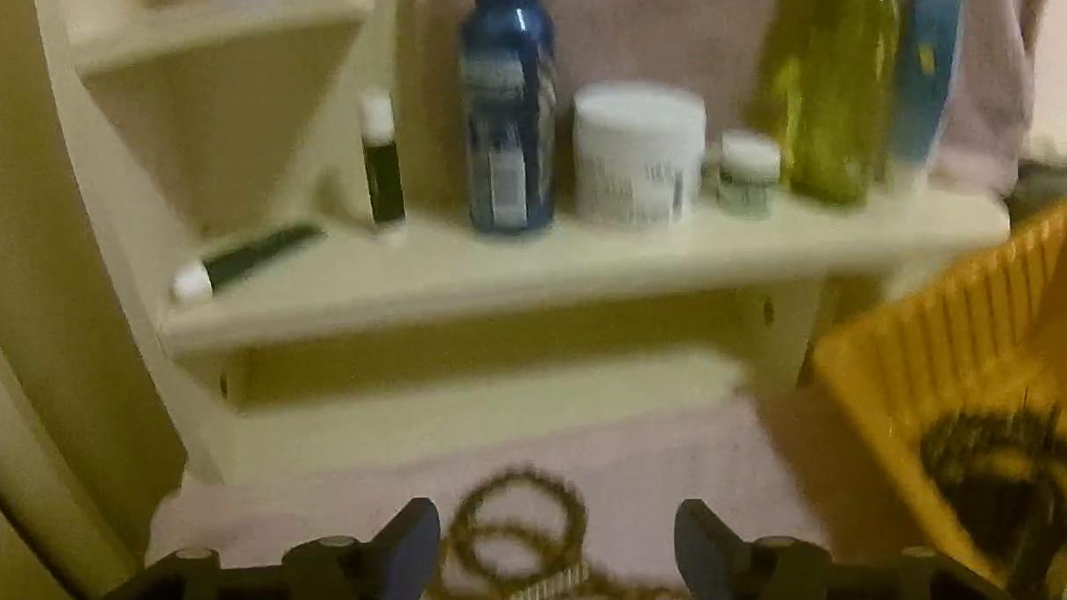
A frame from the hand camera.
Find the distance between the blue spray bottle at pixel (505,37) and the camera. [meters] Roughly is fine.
0.24 meters
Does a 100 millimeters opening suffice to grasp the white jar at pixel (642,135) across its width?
yes
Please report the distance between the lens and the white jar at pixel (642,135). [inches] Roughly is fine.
11 inches
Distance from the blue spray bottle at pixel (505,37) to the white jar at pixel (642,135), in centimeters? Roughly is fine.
7 centimeters
